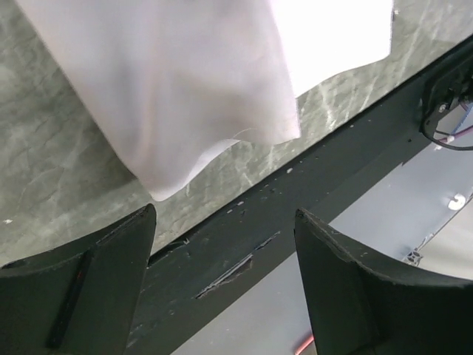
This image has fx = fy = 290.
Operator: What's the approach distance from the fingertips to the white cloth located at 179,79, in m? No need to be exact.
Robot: 0.05 m
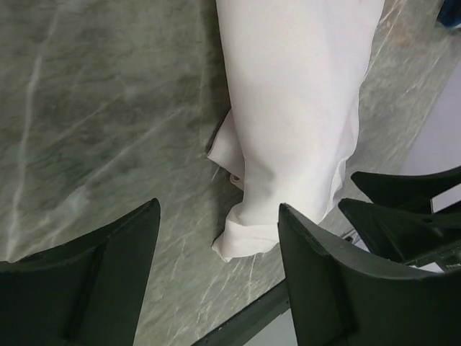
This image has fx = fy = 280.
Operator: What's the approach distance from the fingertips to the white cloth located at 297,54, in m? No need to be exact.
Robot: 0.06 m
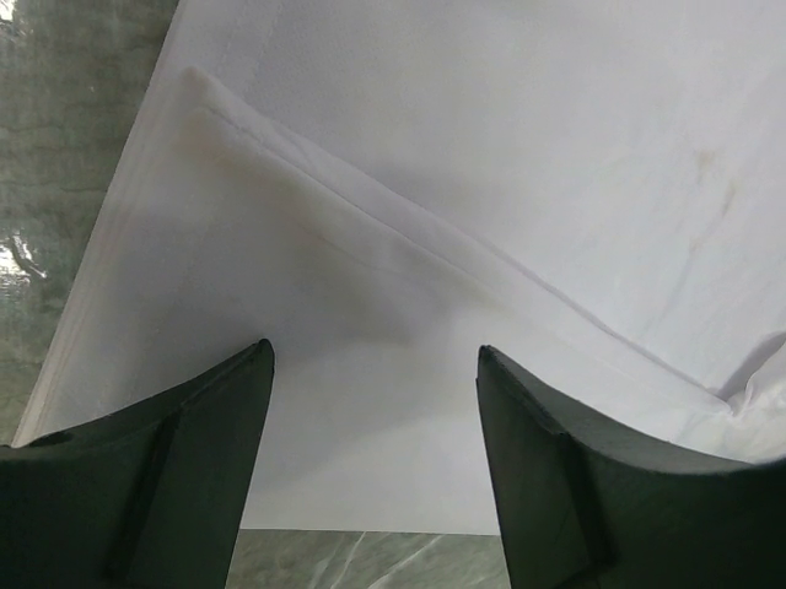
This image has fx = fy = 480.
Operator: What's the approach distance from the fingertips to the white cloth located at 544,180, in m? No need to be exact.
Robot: 0.06 m
